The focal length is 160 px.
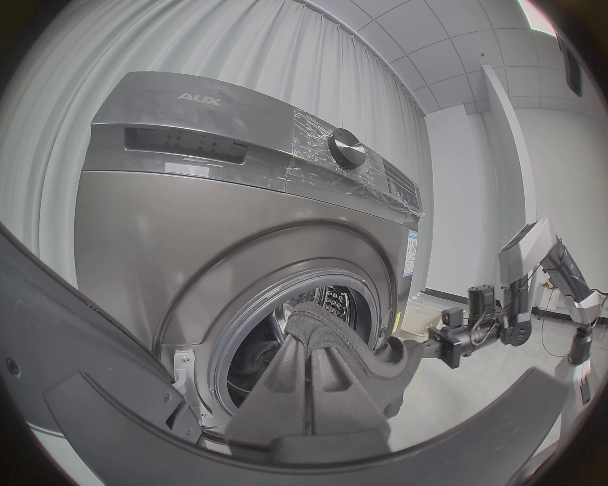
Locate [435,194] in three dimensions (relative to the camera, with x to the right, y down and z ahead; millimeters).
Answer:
(2014, -726, 2052)

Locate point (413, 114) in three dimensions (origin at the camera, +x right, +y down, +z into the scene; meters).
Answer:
(1.585, -1.854, 1.725)

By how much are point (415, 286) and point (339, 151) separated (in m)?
2.344

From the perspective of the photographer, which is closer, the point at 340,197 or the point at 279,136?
the point at 279,136

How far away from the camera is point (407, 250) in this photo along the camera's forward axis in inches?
13.71

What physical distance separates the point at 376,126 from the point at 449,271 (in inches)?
84.48

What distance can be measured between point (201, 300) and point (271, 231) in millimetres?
104

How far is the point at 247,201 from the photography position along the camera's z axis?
0.517ft

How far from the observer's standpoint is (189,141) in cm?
12.1

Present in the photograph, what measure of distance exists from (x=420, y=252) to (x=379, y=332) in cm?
196.9

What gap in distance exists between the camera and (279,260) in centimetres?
19.3

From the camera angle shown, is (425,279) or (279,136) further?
(425,279)

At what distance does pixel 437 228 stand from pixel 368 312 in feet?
8.399

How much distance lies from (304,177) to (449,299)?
2780 mm

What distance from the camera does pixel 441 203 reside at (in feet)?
6.492

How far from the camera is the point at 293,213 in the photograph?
0.186m

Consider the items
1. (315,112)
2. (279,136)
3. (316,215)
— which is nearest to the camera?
(279,136)

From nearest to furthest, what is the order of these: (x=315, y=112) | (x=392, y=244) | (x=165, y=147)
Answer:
1. (x=165, y=147)
2. (x=392, y=244)
3. (x=315, y=112)

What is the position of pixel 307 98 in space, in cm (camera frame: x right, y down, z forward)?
(2.4, -87.5, 80.3)

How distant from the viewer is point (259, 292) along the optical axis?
0.182m

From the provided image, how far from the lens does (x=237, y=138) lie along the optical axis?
0.135 m

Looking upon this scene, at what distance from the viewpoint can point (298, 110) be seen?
18.3cm

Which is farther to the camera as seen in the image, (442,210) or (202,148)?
(442,210)
